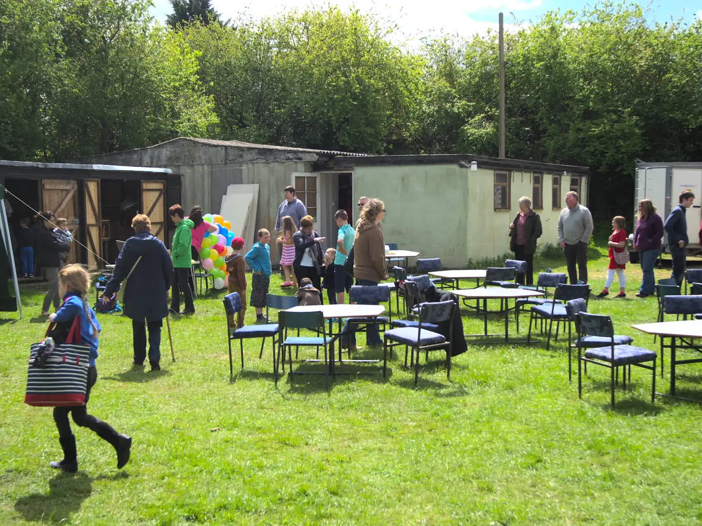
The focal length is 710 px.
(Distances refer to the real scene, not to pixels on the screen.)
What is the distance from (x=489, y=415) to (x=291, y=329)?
15.5ft

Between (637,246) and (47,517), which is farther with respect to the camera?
(637,246)

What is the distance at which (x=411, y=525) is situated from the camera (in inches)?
156

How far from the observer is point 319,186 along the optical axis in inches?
717

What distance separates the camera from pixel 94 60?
26743 millimetres

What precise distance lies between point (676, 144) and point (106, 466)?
28.6 meters

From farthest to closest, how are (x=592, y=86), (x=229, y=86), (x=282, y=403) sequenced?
(x=229, y=86)
(x=592, y=86)
(x=282, y=403)

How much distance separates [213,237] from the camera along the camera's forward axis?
43.4 ft

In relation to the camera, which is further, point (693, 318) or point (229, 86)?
point (229, 86)

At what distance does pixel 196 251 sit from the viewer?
1286 centimetres

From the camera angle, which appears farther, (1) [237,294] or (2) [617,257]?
(2) [617,257]

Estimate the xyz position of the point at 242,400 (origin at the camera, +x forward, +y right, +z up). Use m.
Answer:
(6.50, -0.99, -1.26)

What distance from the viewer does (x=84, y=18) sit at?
2730 cm

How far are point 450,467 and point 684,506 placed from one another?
141 centimetres

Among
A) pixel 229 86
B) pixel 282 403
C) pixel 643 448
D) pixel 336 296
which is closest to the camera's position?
pixel 643 448

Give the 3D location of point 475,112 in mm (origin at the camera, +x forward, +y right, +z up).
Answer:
(34239, 5926, 7197)

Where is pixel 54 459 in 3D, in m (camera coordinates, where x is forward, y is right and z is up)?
(4.96, -2.08, -1.38)

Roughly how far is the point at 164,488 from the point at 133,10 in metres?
27.8

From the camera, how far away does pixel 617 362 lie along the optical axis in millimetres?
6171

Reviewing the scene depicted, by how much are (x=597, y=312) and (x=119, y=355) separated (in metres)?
6.96

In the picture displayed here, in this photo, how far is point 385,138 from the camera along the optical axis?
121 ft

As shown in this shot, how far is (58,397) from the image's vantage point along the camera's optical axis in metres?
4.46

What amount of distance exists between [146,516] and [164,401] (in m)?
2.46
